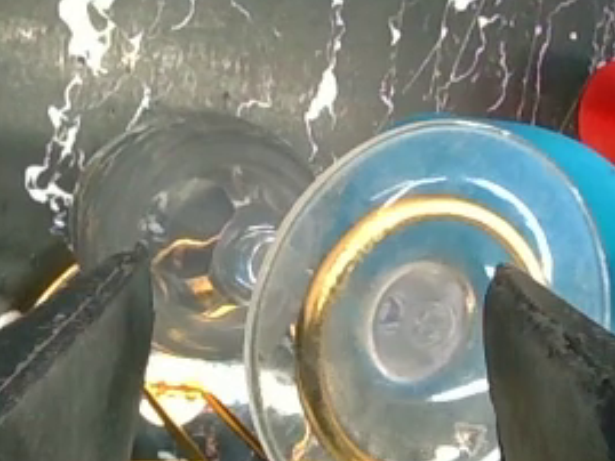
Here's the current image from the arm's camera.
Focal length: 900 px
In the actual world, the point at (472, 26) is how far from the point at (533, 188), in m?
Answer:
0.367 meters.
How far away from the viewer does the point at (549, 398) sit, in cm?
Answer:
10.2 centimeters.
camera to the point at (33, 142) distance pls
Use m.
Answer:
0.405 meters.
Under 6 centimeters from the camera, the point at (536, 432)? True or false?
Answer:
False.
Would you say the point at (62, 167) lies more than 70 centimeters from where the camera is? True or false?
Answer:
False.
